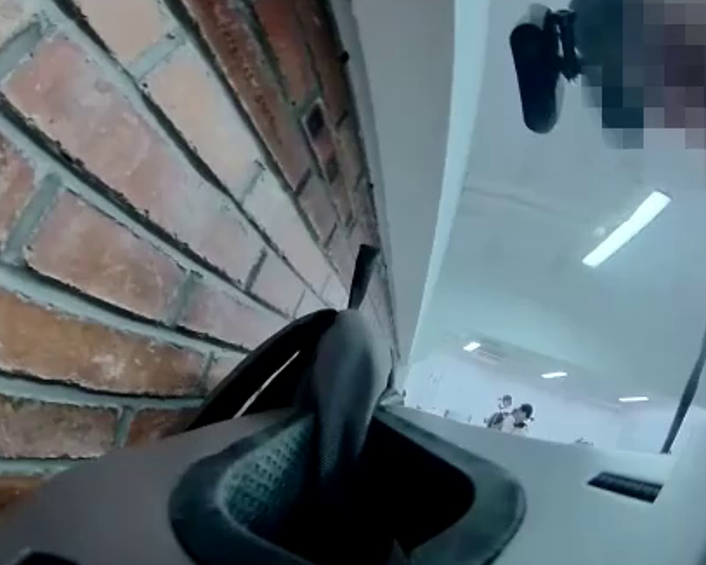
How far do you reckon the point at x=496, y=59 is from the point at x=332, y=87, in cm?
176.7 cm
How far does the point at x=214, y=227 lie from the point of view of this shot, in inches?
7.5 in
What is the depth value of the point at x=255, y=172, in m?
0.212 m
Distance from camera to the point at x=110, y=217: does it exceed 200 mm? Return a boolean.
false
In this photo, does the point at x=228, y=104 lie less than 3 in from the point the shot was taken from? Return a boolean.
false
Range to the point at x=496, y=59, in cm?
123.3 cm
